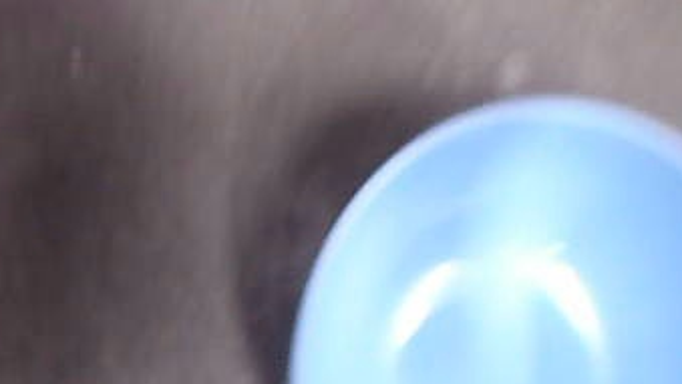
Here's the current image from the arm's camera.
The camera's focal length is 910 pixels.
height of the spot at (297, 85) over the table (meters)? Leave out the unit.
0.000
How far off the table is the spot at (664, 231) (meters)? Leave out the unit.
0.032
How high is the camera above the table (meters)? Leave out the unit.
0.232
